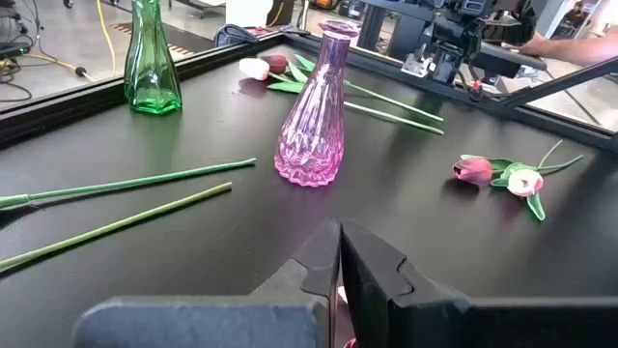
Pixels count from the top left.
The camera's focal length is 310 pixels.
- the pink vase near (314, 115) approach depth from the gripper tips: 0.20 m.
- gripper-frame in-plane fingertip move to the pink vase near (314, 115): Left by 0.01 m and up by 0.01 m.
